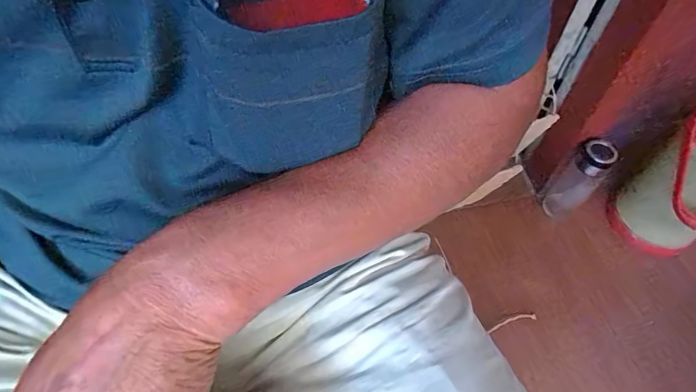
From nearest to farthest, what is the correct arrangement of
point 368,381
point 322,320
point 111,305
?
point 111,305 → point 368,381 → point 322,320

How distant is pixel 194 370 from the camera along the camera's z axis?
0.203 metres

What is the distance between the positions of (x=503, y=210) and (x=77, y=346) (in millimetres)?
864

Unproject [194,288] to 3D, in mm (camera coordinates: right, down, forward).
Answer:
(-73, 44, 199)

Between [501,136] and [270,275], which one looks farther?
[501,136]

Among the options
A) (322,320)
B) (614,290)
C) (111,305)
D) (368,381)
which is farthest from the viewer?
(614,290)

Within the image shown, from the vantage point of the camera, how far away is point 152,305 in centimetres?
19.6

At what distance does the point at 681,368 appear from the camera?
720 millimetres

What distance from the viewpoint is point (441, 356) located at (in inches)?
11.64

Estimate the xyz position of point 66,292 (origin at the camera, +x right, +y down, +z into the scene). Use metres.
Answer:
(-0.207, 0.071, 0.311)

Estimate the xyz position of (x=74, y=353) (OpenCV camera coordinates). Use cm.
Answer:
(-12.4, 7.1, 19.2)

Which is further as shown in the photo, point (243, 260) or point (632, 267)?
point (632, 267)

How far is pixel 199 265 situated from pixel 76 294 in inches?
6.70

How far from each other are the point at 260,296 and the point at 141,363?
0.059 metres

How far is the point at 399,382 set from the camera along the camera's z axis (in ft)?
0.963

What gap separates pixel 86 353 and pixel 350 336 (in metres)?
0.184

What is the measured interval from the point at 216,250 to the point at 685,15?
72.2 cm

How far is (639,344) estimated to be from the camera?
2.481 feet

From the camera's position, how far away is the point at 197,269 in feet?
0.658

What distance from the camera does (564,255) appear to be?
0.854 meters

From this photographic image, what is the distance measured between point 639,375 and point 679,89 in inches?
19.65

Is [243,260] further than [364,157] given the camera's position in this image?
No

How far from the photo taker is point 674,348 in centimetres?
73.9
